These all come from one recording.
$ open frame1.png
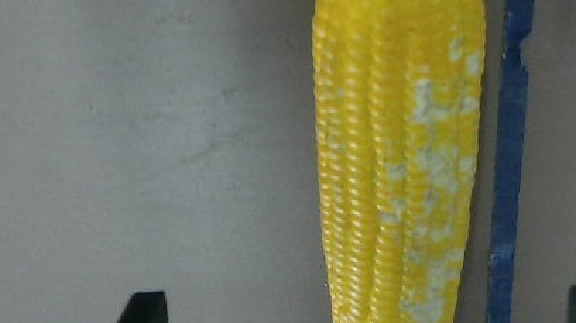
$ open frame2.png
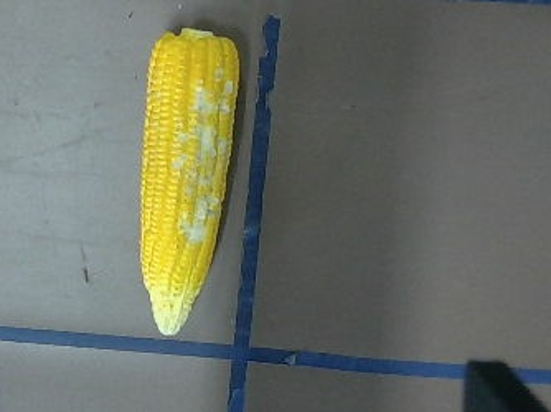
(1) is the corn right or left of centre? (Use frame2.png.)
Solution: left
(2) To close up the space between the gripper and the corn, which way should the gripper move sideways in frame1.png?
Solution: right
